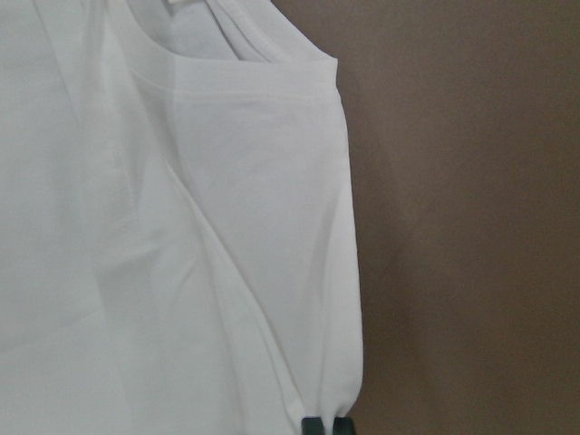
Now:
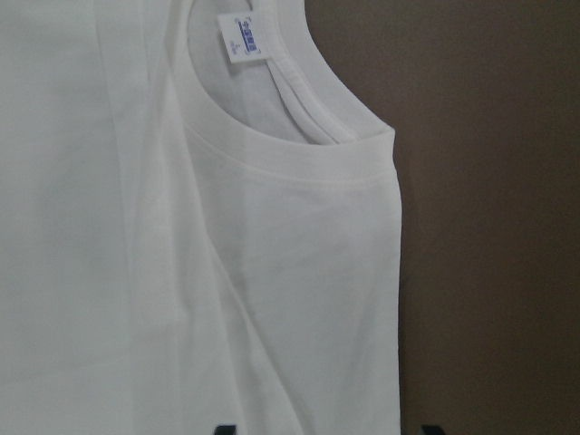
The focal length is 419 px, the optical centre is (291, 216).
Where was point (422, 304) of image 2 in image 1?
[404, 286]
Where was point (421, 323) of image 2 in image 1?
[404, 305]
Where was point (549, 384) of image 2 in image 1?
[538, 358]
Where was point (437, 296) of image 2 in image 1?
[419, 277]
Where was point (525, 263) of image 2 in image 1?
[507, 237]
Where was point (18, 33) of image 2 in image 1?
out of view
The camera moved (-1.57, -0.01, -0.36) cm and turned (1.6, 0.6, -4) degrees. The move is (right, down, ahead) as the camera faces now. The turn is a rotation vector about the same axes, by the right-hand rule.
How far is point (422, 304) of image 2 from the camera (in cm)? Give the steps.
In image 1: (404, 286)
Lens distortion: small
Corrected for the turn = (404, 286) rotated by (-1.6, -0.6, 4) degrees = (394, 305)
Shift in x = 394 - 422 = -28 px
Pixels from centre = 394 - 291 = 103 px
Depth = (focal length * move right - pixels from centre * move ahead) / shift = (419 * (-1.57) - 103 * (-0.36)) / (-28) = (-657.83 - (-37.08)) / (-28) = -620.75 / (-28) = 22.2 cm
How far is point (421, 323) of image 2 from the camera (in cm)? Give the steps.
In image 1: (404, 305)
Lens distortion: small
Corrected for the turn = (404, 305) rotated by (-1.6, -0.6, 4) degrees = (393, 325)
Shift in x = 393 - 421 = -28 px
Pixels from centre = 393 - 291 = 102 px
Depth = (focal length * move right - pixels from centre * move ahead) / shift = (419 * (-1.57) - 102 * (-0.36)) / (-28) = (-657.83 - (-36.72)) / (-28) = -621.11 / (-28) = 22.2 cm
